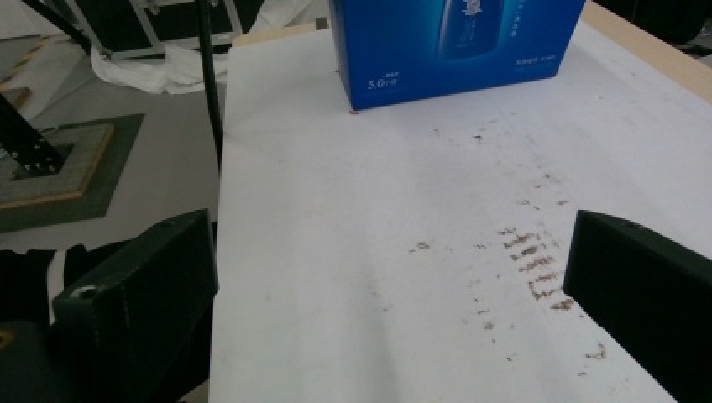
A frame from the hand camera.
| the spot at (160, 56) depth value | 1.803 meters |
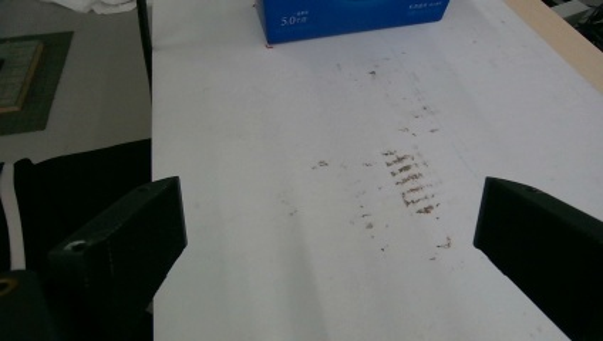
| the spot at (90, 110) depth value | 1.179 meters |
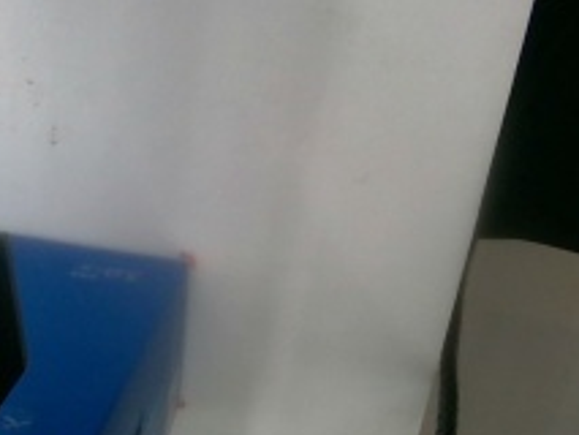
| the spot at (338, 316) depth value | 0.328 meters |
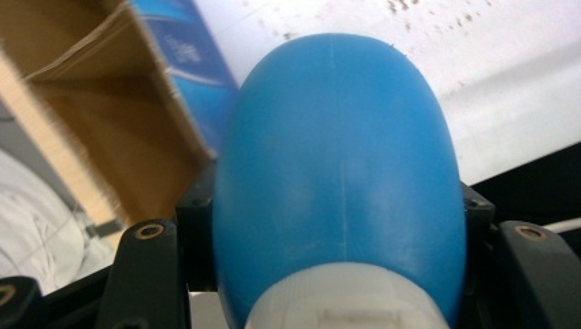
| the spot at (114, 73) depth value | 0.283 meters |
